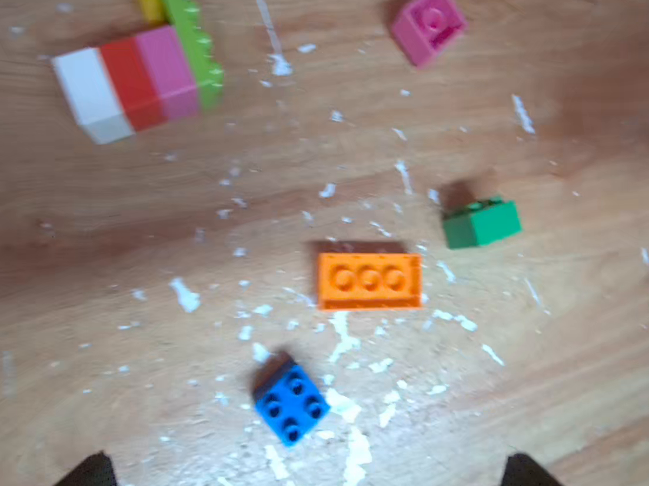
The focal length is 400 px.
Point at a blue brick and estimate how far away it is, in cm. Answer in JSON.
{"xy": [290, 405], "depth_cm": 21.4}
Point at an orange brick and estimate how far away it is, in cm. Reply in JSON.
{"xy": [369, 281], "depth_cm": 23.9}
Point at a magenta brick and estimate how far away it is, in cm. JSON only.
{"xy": [427, 25], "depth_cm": 24.3}
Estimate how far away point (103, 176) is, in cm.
21.6
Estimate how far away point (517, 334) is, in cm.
26.9
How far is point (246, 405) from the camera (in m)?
0.23
